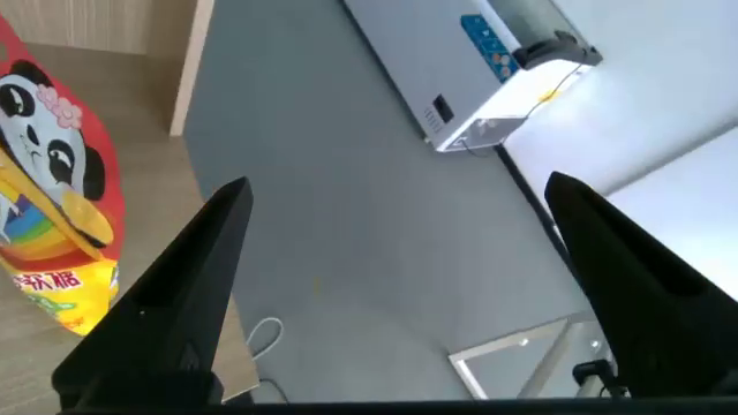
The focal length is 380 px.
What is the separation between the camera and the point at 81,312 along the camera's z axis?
0.987 ft

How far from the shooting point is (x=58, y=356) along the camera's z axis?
33.3 cm

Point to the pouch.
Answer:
(52, 196)

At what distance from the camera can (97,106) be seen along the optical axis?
1.487ft

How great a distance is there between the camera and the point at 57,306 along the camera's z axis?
0.940 ft
